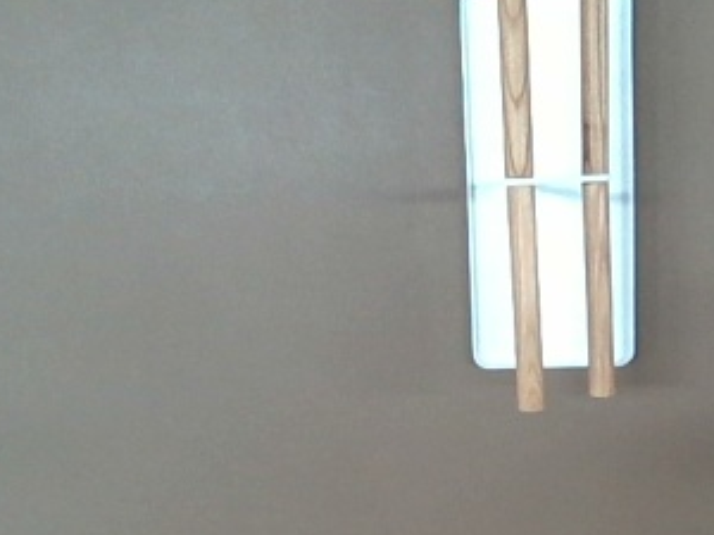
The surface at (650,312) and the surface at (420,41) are 0.227 m apart.
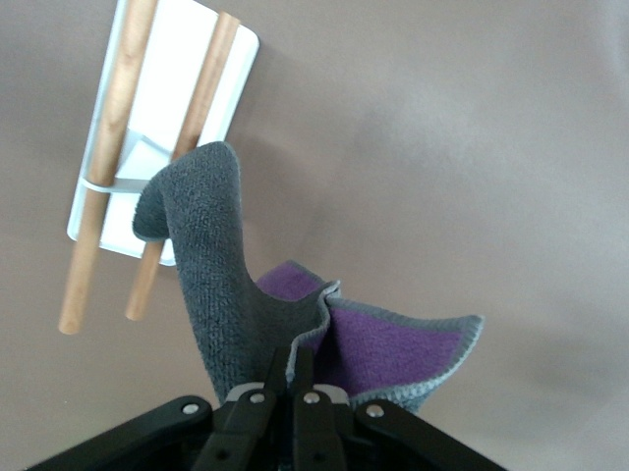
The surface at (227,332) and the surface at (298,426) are 0.060 m apart.
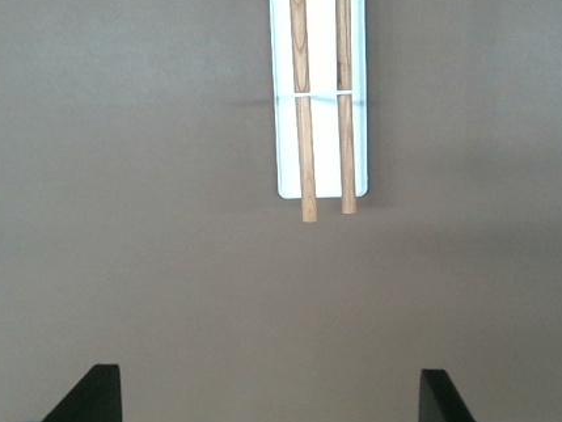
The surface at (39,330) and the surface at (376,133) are 0.504 m apart.
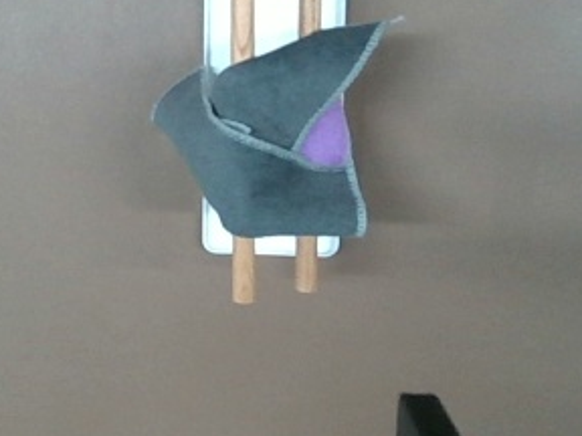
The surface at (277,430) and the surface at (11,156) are 0.309 m apart.
